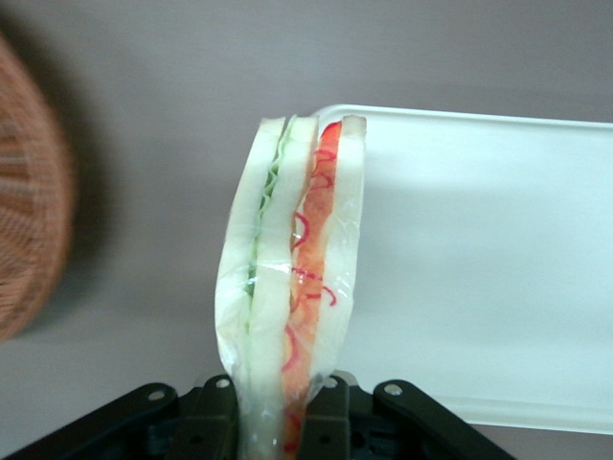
quick check: the sandwich near x=290, y=287 or the tray near x=479, y=268 closer to cam? It's the sandwich.
Can you tell me which is farther away, the surface at x=90, y=368 or the surface at x=438, y=51? I think the surface at x=90, y=368.
How far back from the lens is the surface at x=247, y=183? Around 0.143 m.
does the surface at x=271, y=353 exceed 0.05 m in distance from the camera Yes
Check the photo: how much farther is the surface at x=35, y=217 than the surface at x=232, y=289? My estimate is 0.171 m.
Work out how far the surface at x=135, y=376 is from the camera's viewpoint. I'd estimate 0.346 m.
how far is the surface at x=247, y=183 from the sandwich near x=290, y=287 in real life Close to 0.048 m.
